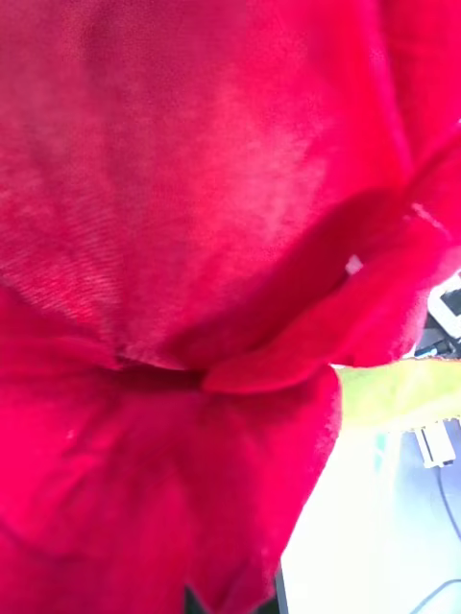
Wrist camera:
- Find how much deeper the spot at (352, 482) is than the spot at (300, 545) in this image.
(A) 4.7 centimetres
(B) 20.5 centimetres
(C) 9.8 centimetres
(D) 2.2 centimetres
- C
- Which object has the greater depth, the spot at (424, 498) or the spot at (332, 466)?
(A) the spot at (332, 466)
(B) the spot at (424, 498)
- B
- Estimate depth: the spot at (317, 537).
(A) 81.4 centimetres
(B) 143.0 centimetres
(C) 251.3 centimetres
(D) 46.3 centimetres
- D
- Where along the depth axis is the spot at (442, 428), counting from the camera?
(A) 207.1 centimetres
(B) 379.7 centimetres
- A
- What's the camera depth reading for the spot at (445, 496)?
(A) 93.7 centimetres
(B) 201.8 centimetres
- B
